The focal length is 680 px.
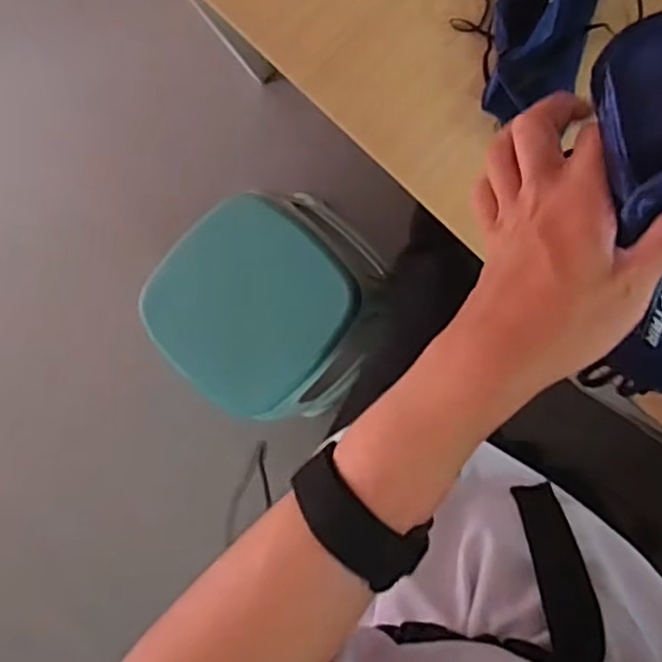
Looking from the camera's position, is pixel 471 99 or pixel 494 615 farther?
pixel 471 99

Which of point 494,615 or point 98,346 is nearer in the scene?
point 494,615

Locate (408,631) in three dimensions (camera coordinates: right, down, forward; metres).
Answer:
(0.047, 0.168, 0.426)

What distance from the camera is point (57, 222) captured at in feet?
7.248

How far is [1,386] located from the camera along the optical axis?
7.801 ft

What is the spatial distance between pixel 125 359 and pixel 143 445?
29.4 centimetres

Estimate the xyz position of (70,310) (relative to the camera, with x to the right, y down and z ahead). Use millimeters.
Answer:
(-854, -88, 2363)

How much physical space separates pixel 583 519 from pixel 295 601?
0.258 metres

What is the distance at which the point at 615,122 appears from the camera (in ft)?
0.929

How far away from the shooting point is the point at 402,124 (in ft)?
2.198

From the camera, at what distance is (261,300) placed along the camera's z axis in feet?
3.330

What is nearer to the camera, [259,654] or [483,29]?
[259,654]

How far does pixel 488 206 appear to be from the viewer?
1.155 feet

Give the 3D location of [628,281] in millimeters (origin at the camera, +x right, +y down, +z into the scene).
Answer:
(137, -23, 302)

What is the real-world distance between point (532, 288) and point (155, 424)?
7.564 ft

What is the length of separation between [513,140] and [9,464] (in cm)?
241.4

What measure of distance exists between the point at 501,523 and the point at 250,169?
1314 mm

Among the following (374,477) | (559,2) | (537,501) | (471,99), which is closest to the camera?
(374,477)

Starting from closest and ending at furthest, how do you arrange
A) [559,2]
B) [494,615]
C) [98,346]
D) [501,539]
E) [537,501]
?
[494,615] < [501,539] < [537,501] < [559,2] < [98,346]

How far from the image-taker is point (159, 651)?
32.3 centimetres

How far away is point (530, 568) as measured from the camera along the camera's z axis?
0.441m

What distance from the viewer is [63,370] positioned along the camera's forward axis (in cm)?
238.8

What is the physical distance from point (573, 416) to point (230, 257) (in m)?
0.948
